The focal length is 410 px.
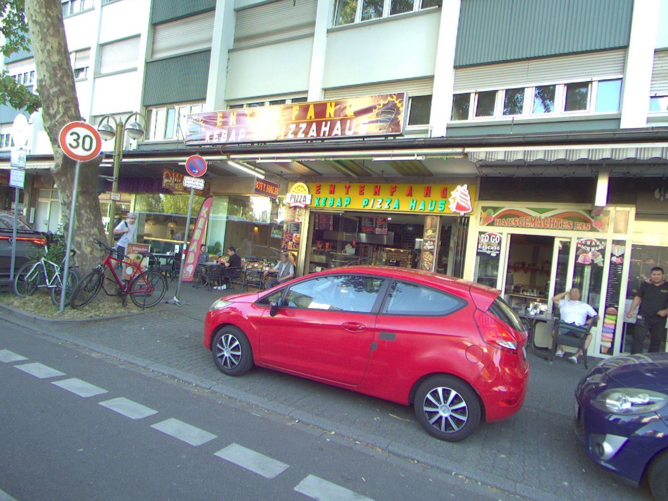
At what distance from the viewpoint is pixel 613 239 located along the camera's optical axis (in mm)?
8150

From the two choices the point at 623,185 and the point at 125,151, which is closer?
the point at 623,185

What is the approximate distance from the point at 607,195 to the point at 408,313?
4.97 m

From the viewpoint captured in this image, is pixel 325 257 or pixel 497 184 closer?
pixel 497 184

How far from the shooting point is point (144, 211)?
48.8 feet

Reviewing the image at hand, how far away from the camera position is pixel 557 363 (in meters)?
7.23

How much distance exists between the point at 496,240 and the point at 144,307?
289 inches

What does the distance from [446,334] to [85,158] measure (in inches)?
235

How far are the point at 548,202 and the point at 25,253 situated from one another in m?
10.2

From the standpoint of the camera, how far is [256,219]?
12404 millimetres

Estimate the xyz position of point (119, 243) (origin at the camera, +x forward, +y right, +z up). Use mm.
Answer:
(10818, -5764, 181)

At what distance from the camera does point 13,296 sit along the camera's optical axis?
7.24 m

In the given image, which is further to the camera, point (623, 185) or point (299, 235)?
point (299, 235)

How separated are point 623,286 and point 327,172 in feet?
22.1

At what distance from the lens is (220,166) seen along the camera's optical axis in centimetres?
1152

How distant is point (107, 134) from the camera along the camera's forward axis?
10.4m

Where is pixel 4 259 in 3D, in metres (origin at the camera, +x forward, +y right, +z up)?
(7.98, -6.61, -0.17)

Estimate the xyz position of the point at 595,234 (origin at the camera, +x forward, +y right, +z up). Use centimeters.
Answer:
(827, 508, 30)

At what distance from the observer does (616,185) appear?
8173mm

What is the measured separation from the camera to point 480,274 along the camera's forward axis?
9.45m

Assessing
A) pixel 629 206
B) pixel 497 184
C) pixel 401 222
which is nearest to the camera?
pixel 629 206

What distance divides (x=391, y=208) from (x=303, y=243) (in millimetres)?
2625

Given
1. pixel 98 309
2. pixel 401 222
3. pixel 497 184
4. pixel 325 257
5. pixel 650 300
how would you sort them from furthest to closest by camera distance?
pixel 401 222 → pixel 325 257 → pixel 497 184 → pixel 650 300 → pixel 98 309
